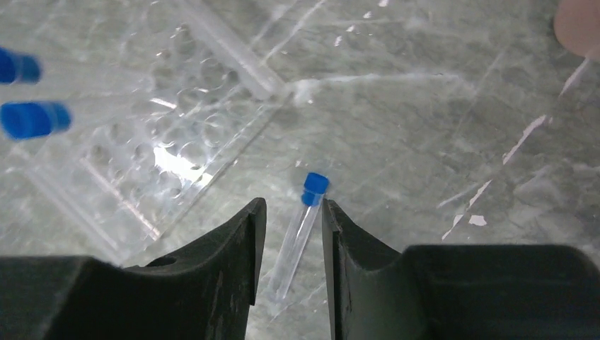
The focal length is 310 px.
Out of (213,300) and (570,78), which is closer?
(213,300)

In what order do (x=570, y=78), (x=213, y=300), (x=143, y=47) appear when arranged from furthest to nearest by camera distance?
1. (x=143, y=47)
2. (x=570, y=78)
3. (x=213, y=300)

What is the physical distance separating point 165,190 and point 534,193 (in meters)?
0.21

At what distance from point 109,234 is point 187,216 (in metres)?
0.06

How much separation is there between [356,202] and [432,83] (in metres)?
0.08

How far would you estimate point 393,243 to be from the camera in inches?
7.03

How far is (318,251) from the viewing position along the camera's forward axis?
7.34 inches

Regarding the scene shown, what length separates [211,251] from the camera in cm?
8.4

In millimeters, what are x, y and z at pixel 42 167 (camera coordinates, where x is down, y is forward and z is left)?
(-1, 207, 179)

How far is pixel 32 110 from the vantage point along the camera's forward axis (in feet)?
0.34

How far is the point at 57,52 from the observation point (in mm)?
191

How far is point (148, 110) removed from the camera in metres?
0.19

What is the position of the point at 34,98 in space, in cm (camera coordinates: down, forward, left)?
(-4.6, 19.9, 17.8)

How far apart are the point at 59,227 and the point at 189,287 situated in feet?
0.70

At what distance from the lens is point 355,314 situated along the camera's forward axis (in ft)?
0.20

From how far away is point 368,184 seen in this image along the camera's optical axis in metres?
0.17

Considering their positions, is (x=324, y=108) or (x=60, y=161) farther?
(x=60, y=161)

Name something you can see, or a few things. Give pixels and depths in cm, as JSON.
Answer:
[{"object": "blue-capped tube", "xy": [303, 227], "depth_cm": 18.5}]
